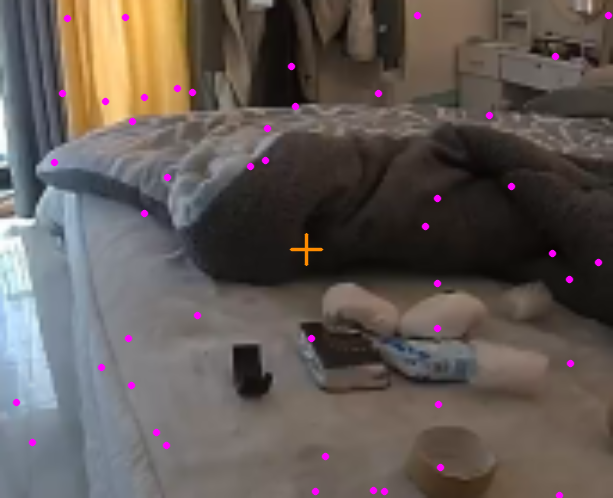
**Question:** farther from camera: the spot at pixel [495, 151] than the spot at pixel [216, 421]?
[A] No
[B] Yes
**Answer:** [B]

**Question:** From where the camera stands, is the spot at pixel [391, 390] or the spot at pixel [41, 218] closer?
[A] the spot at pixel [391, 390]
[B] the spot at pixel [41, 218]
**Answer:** [A]

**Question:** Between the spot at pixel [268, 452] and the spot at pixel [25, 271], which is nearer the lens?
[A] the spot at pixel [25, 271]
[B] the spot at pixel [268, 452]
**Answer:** [B]

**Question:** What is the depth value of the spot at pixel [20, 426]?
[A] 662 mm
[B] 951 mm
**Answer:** [B]

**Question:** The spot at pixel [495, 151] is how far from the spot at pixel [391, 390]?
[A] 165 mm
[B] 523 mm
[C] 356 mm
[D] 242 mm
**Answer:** [C]

